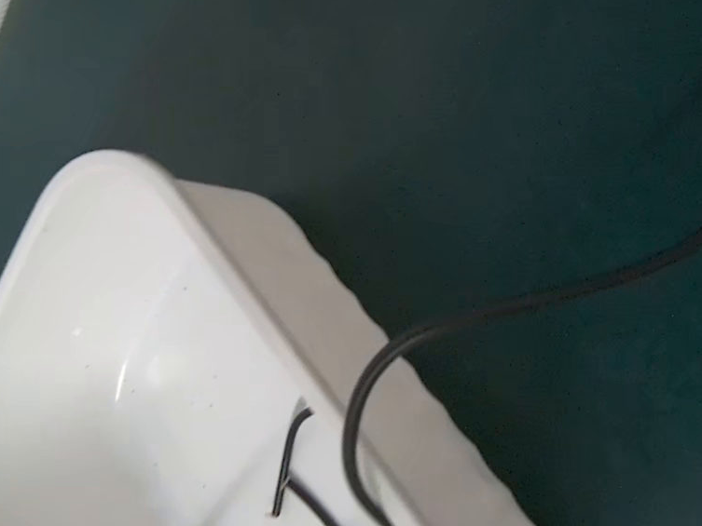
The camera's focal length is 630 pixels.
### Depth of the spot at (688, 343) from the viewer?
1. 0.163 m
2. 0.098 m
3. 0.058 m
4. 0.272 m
1.

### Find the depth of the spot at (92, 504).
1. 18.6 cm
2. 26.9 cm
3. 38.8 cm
2.

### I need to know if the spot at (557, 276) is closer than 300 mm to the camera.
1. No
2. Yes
2.

